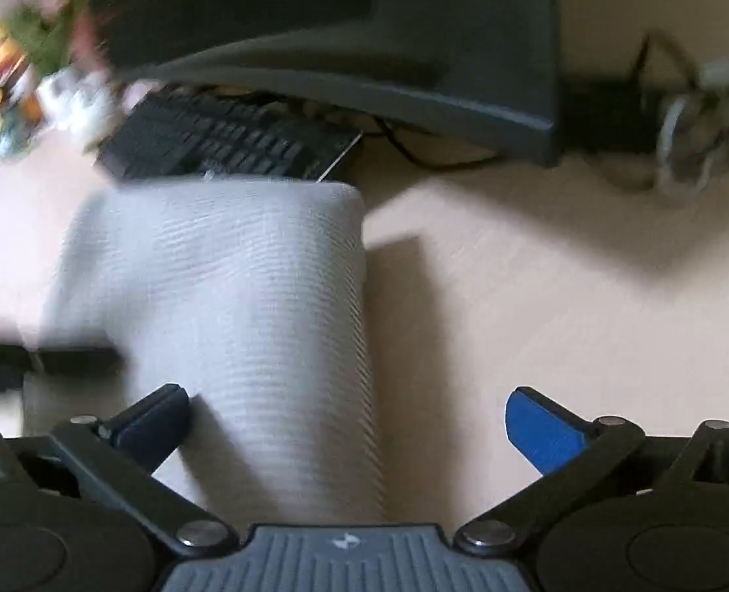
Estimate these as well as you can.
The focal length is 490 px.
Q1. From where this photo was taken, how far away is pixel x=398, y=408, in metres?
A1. 0.208 m.

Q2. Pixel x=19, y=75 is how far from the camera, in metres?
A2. 1.097 m.

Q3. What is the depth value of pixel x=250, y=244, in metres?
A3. 0.186 m.

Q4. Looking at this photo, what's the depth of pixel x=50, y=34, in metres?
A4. 0.947 m.

